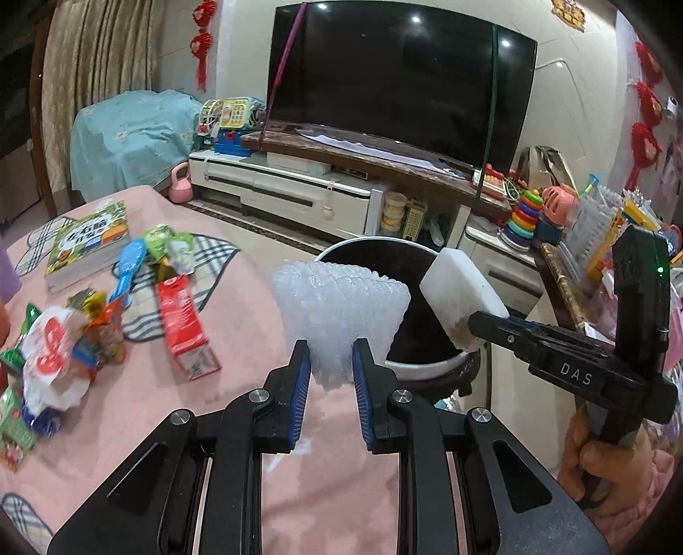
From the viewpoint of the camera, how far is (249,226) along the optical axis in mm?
1318

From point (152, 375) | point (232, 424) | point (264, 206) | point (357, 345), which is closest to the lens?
point (232, 424)

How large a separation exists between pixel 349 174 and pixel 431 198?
386 millimetres

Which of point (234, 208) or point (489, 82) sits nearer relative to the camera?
point (489, 82)

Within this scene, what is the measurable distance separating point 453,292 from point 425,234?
1.047 metres

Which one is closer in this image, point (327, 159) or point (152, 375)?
point (152, 375)

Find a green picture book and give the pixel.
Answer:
(88, 246)

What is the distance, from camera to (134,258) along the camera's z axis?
0.268 meters

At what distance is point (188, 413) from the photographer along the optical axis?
68 mm

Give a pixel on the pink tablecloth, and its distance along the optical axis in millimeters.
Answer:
(239, 359), 218 millimeters

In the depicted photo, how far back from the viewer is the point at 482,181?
2.631 feet

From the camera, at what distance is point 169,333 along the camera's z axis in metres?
0.177

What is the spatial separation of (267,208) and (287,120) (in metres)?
0.487

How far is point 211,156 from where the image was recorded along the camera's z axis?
1.295m

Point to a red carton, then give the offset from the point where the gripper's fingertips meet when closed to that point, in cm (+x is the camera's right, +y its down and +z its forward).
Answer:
(184, 325), offset (-11.5, 0.1, 5.5)

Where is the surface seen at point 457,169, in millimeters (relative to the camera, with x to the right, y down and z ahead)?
(575, -494, 997)

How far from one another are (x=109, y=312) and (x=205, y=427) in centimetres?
19.7

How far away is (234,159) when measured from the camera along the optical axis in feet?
4.087

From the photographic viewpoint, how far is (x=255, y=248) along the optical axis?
1.188m

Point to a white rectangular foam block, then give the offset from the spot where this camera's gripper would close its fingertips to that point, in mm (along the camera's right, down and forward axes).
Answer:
[459, 295], offset (102, -23, 56)

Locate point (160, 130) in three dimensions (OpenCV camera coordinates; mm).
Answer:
(-1013, -899, 1155)
